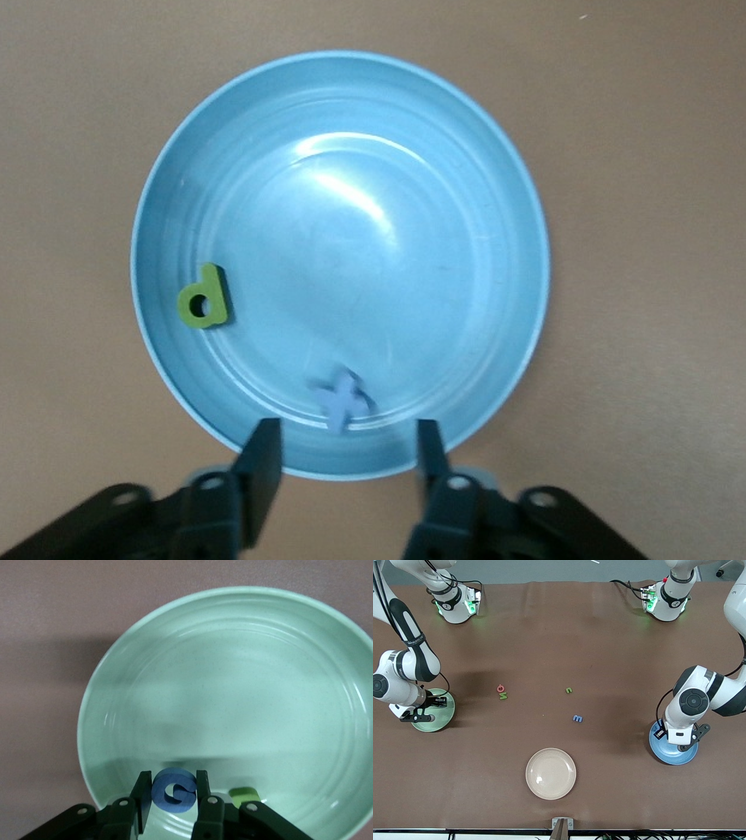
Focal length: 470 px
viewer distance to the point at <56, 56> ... 26 cm.
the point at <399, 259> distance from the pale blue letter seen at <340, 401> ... 8 cm.
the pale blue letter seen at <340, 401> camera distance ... 24 cm.
